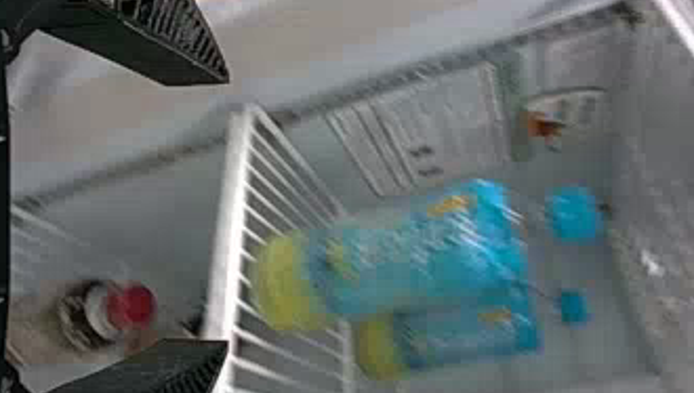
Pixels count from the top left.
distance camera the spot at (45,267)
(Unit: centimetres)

49.8 cm

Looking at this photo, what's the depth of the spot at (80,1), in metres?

0.117 m

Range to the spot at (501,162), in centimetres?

44.1 cm

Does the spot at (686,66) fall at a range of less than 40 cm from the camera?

yes

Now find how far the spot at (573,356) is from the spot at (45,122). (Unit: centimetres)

55.0 cm

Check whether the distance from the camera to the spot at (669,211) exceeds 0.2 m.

yes

